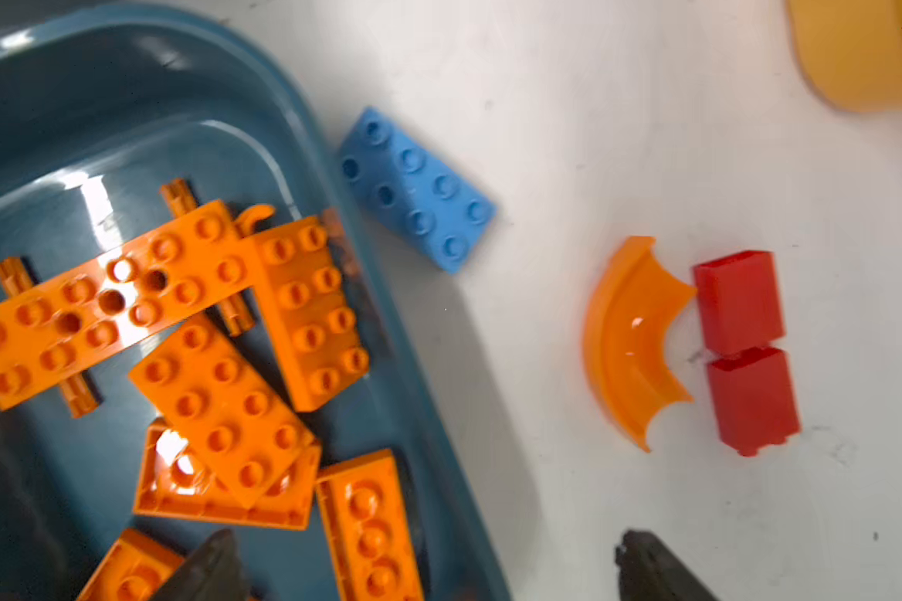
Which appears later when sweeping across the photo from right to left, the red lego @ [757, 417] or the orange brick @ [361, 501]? The orange brick
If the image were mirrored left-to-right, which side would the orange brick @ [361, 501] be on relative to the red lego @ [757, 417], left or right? Right
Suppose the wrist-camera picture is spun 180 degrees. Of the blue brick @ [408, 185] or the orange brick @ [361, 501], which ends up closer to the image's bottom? The blue brick
